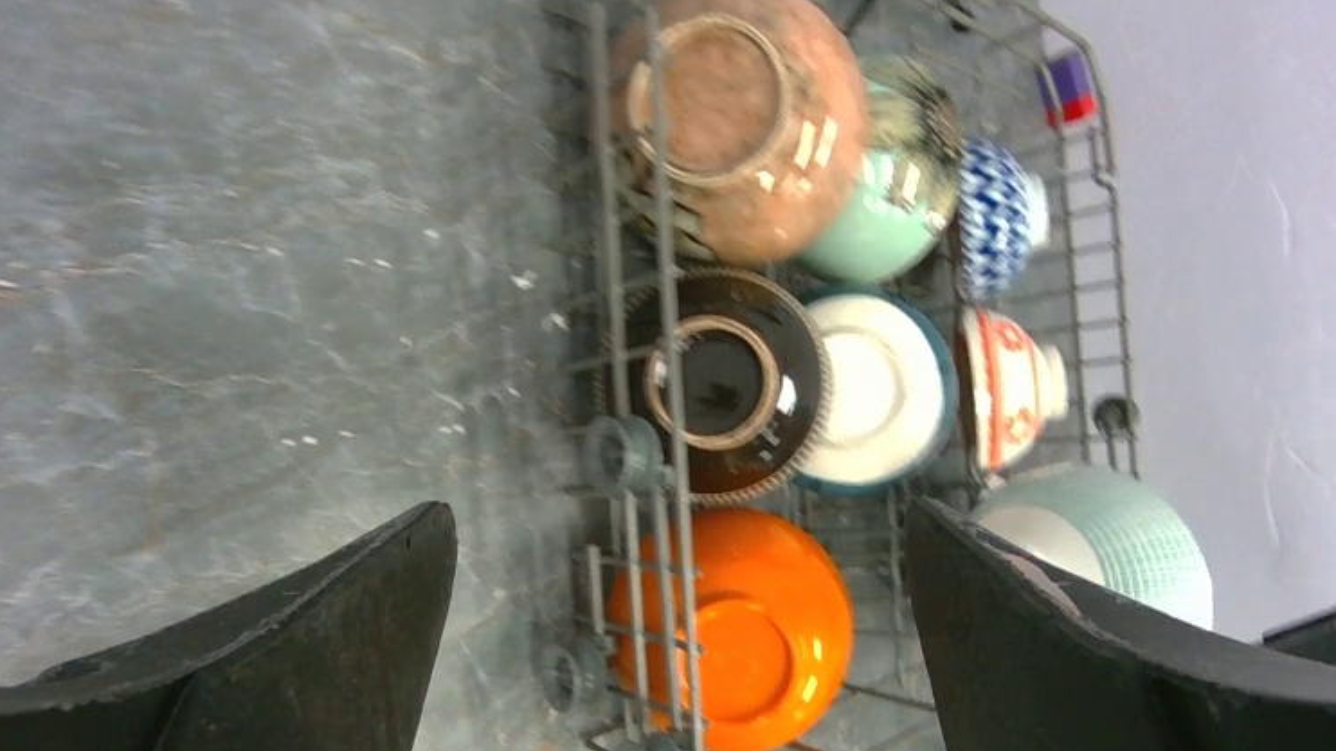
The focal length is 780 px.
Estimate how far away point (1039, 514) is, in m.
0.320
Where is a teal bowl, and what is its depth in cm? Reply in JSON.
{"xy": [888, 226], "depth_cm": 37.7}
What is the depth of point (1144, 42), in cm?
70.6
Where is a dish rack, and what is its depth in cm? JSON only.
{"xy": [994, 36], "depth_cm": 66.6}
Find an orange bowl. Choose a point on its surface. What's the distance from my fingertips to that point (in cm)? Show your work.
Where the fingertips would meet: pixel (675, 514), depth: about 14.9 cm
Orange bowl: pixel (771, 604), depth: about 32.3 cm
Ahead = object depth - fingertip depth = 32.3 - 14.9 = 17.4 cm
Right of the fingertips: about 3.8 cm
Down from the fingertips: about 5.9 cm
Total distance = sqrt(ahead^2 + right^2 + down^2) = sqrt(17.4^2 + 3.8^2 + 5.9^2) = 18.8 cm
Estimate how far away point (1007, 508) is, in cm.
33.1
